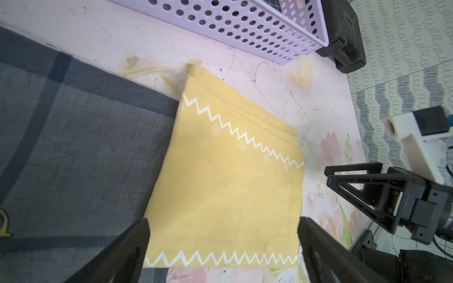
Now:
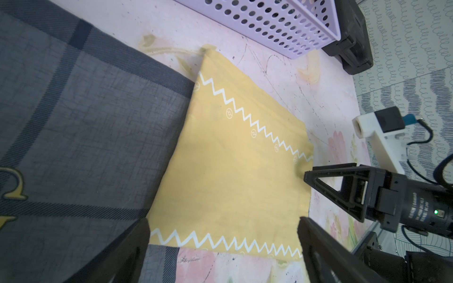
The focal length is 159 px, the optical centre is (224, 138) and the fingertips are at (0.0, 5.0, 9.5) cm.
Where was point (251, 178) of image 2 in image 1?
[241, 190]
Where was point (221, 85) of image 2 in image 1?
[206, 103]
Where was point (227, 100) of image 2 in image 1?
[213, 117]
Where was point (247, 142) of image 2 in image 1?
[236, 155]
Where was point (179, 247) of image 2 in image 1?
[167, 267]
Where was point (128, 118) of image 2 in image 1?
[112, 145]
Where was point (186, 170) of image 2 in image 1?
[172, 191]
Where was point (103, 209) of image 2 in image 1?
[90, 237]
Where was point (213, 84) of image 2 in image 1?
[197, 103]
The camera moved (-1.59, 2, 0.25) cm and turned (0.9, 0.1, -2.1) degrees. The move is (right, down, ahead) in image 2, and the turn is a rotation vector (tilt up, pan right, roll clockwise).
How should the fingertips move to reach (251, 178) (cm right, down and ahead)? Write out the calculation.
In image 1: (241, 190)
Lens distortion: small
Corrected for the turn = (241, 190) rotated by (-0.9, -0.1, 2.1) degrees = (239, 193)
Disparity in y = 193 − 178 = 15 px
Pixels from centre = 193 − 138 = 55 px
Depth = (focal length × move down − pixels from centre × move ahead) ÷ disparity = (159 × 2 − 55 × 0.25) ÷ 15 = (318 − 13.75) ÷ 15 = 304.25 ÷ 15 = 20.3 cm
Right of the camera ≈ 3.6 cm
Down from the camera ≈ 4.8 cm
Offset = (right, down, depth) − fingertips = (3.6, 4.8, 20.3) − (0.0, 5.0, 9.5) = (3.6, -0.2, 10.8) cm
Between the fingers? no
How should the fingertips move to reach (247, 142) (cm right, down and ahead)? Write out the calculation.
In image 1: (236, 155)
Lens distortion: small
Corrected for the turn = (236, 155) rotated by (-0.9, -0.1, 2.1) degrees = (235, 158)
Disparity in y = 158 − 142 = 16 px
Pixels from centre = 158 − 138 = 20 px
Depth = (focal length × move down − pixels from centre × move ahead) ÷ disparity = (159 × 2 − 20 × 0.25) ÷ 16 = (318 − 5) ÷ 16 = 313 ÷ 16 = 19.6 cm
Right of the camera = (x − centre x) × depth ÷ focal length = (247 − 224) × 19.6 ÷ 159 = 2.8 cm
Down from the camera = (y − centre y) × depth ÷ focal length = (142 − 138) × 19.6 ÷ 159 = 0.5 cm
Offset = (right, down, depth) − fingertips = (2.8, 0.5, 19.6) − (0.0, 5.0, 9.5) = (2.8, -4.5, 10.1) cm
Between the fingers? no
